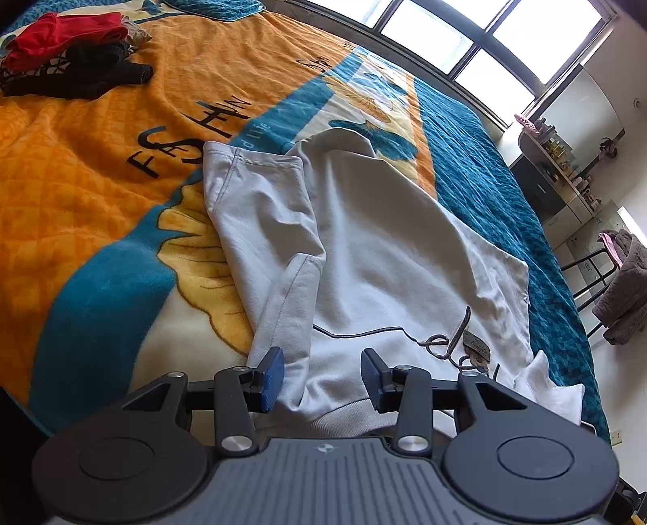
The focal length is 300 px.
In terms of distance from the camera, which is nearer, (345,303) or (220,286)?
(220,286)

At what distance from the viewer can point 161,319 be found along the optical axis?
0.156 meters

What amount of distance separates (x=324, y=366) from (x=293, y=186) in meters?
0.189

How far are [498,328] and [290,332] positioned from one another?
11.67 inches

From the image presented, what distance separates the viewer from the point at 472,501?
0.037 m

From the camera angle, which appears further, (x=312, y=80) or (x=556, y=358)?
(x=312, y=80)

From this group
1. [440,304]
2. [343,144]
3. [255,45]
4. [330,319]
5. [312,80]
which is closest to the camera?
[330,319]

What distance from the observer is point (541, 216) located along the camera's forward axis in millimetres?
1902

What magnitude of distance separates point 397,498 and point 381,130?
23.56 inches

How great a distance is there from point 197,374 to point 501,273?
17.80 inches

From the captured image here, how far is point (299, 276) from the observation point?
219mm

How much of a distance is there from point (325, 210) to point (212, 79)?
1.133 feet

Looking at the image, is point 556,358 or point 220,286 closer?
point 220,286

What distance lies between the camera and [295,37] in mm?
854

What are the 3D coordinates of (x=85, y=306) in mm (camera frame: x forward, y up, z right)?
(131, -13, -138)

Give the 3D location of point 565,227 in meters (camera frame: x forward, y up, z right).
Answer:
(1.812, 0.453, 1.904)

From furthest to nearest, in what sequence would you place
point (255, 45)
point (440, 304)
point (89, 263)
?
point (255, 45)
point (440, 304)
point (89, 263)

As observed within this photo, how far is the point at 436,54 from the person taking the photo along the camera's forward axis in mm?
1610

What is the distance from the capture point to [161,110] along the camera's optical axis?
0.956 feet

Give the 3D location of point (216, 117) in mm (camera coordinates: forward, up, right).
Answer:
(344, 227, -149)

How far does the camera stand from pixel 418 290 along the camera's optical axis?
1.012ft

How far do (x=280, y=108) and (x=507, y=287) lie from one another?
46.4 centimetres

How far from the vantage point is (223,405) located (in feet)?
0.239
